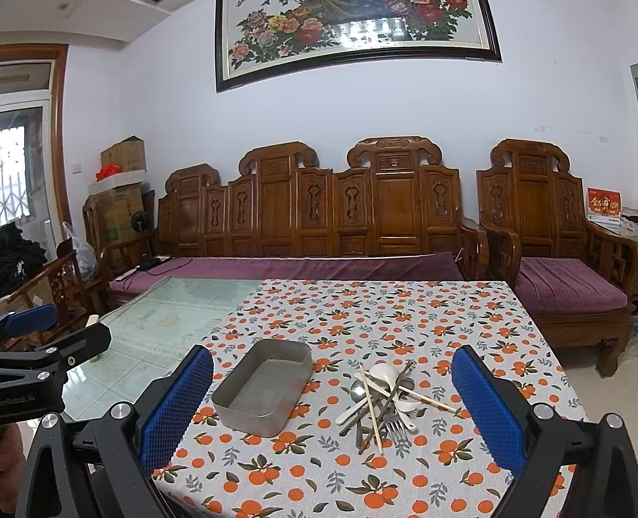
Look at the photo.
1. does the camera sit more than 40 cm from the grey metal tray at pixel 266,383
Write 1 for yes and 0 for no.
1
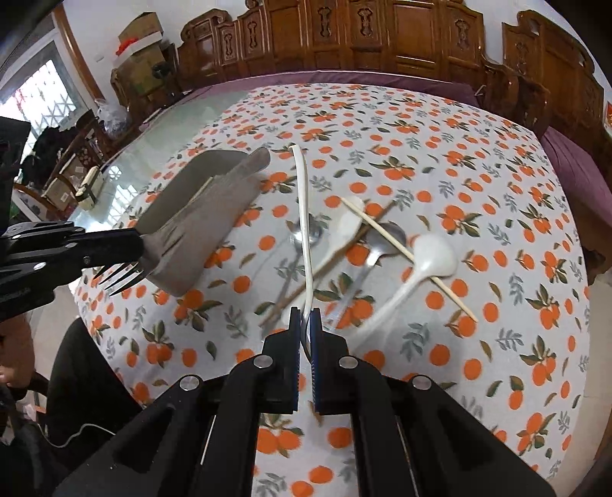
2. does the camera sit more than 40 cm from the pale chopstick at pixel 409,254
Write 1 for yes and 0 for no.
0
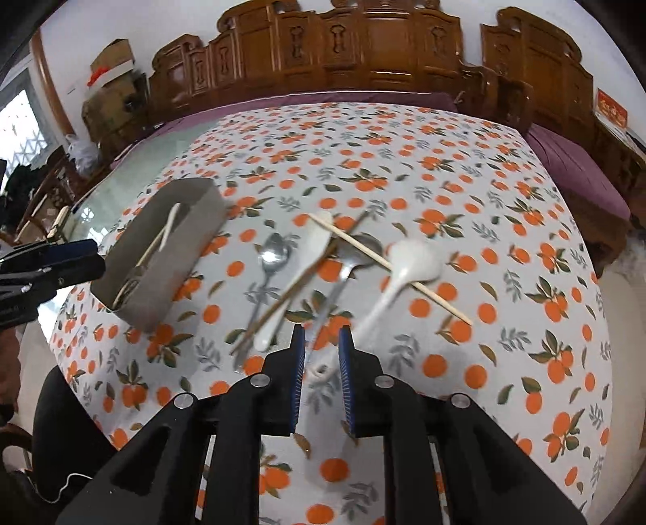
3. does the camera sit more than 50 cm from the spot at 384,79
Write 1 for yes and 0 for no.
1
